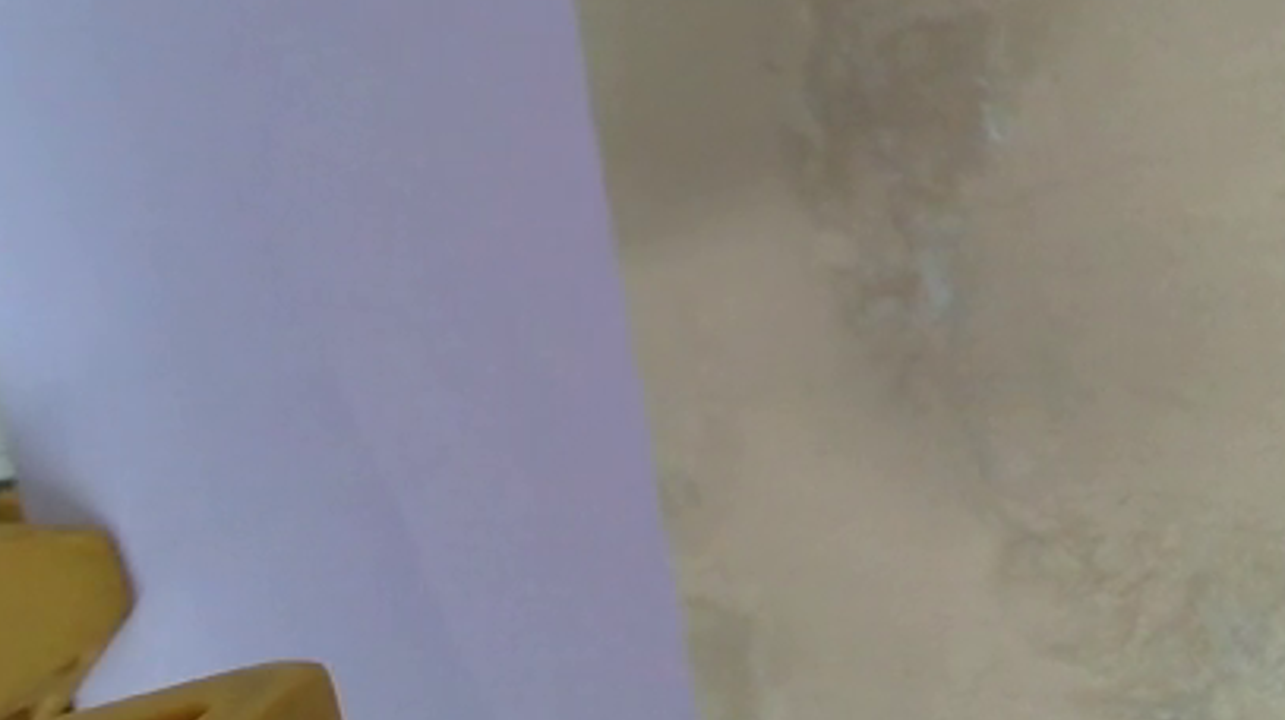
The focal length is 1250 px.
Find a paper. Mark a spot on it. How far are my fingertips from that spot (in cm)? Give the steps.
Where the fingertips would meet: at (829, 719), depth: about 9.4 cm
Paper: at (263, 150), depth: about 20.1 cm
Forward = object depth - fingertip depth = 20.1 - 9.4 = 10.7 cm
Right of the fingertips: about -9.1 cm
Down from the fingertips: about -5.3 cm
Distance = sqrt(forward^2 + right^2 + down^2) = sqrt(10.7^2 + (-9.1)^2 + (-5.3)^2) = 15.0 cm
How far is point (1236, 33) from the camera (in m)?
0.234
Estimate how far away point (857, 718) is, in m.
0.337
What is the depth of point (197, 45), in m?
0.198
